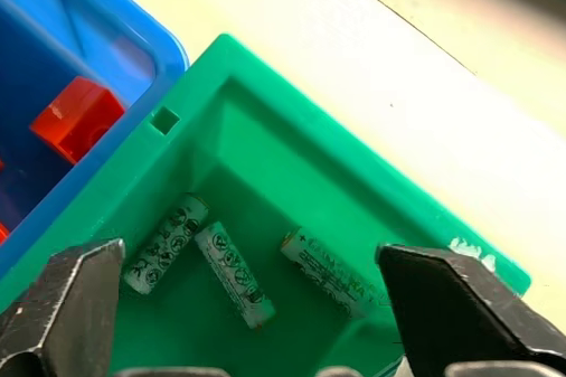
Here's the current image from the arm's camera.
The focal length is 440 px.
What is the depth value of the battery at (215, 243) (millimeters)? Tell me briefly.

Seen from the camera, the battery at (215, 243) lies at a depth of 182 mm.

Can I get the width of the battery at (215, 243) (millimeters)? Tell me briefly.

A grasp on the battery at (215, 243) requires a jaw opening of about 12 mm.

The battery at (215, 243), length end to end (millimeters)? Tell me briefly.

The span of the battery at (215, 243) along its longest direction is 45 mm.

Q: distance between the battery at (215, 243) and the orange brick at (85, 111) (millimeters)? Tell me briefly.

The straight-line distance between the battery at (215, 243) and the orange brick at (85, 111) is 73 mm.

